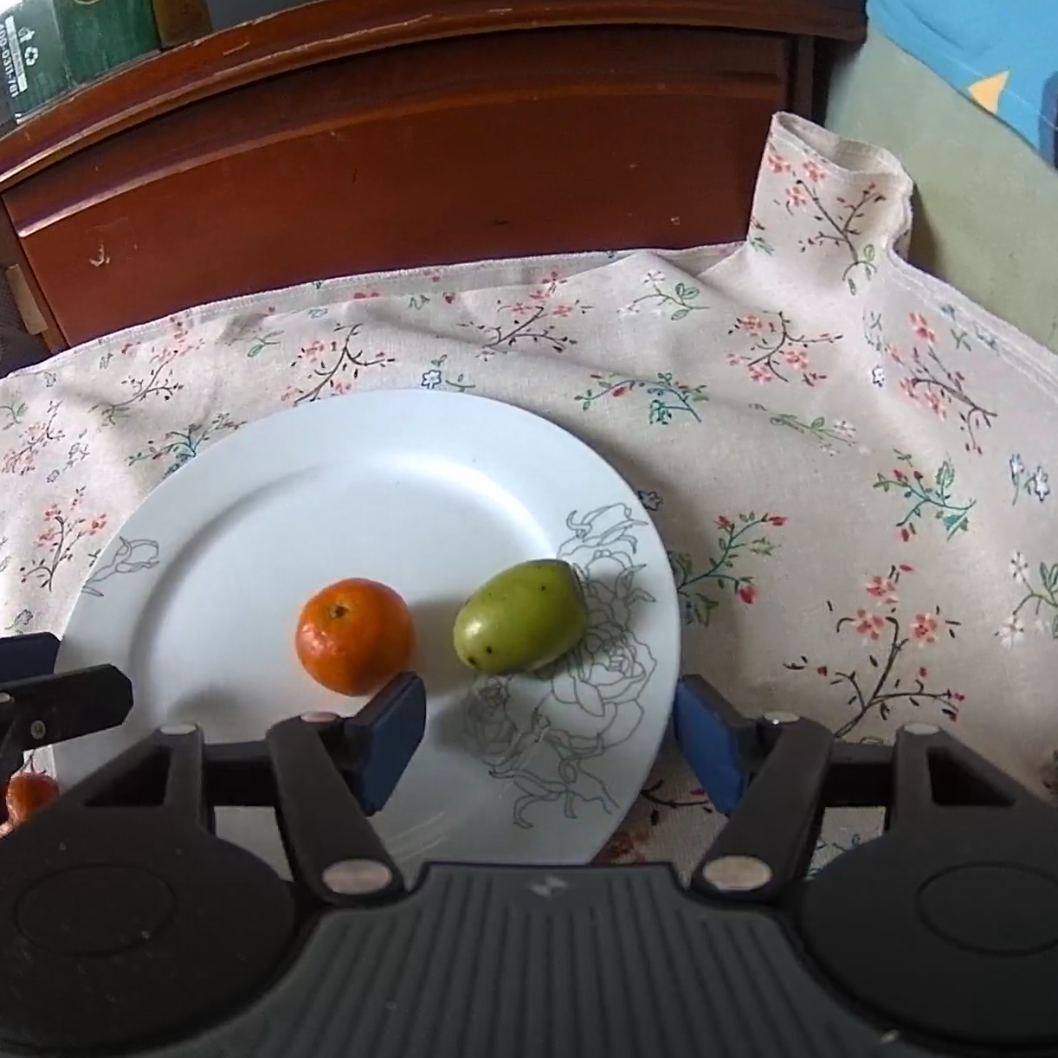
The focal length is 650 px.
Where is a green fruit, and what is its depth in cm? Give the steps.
Position in the image: (521, 616)
Endpoints: (452, 641), (585, 597)
Span in the image = √((585 - 452)² + (641 - 597)²) = 140 px
Physical span ≈ 3.6 cm
Distance from the camera = focal length × physical span / span in the image = 650 × 3.6 / 140 = 16.7 cm
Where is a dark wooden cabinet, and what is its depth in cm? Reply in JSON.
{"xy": [400, 127], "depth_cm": 24.7}
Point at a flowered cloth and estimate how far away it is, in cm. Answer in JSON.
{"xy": [945, 508], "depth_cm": 19.9}
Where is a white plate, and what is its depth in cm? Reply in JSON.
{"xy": [227, 508], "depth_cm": 21.9}
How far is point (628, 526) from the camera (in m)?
0.19
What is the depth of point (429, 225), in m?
0.29
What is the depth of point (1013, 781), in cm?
6.4
